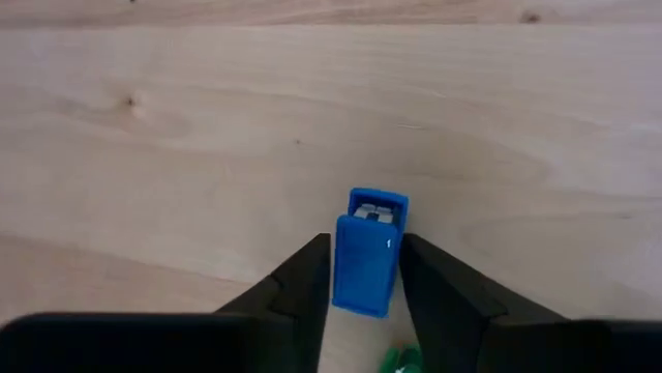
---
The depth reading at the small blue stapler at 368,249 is 9.2cm.
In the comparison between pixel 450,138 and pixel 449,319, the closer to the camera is pixel 449,319.
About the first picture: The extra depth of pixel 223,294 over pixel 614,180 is 3.2cm.
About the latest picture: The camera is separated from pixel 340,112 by 10.7cm.
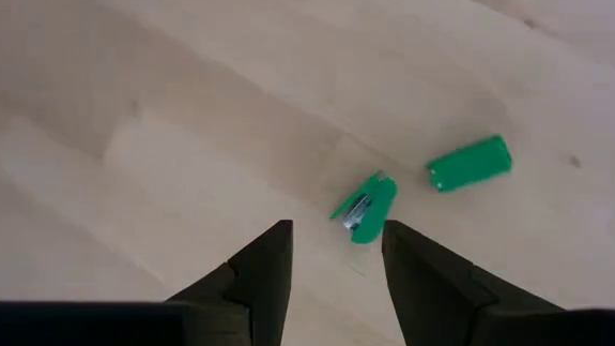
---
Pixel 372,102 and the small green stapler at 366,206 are 5.9cm apart.
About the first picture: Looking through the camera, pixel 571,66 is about 9.1cm away.
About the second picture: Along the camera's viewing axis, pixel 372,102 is 19.7cm out.
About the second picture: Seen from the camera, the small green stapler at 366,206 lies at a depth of 19.4cm.
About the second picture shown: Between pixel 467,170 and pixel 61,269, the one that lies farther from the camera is pixel 61,269.
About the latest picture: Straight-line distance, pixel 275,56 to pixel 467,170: 12.6cm.
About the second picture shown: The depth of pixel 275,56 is 20.4cm.
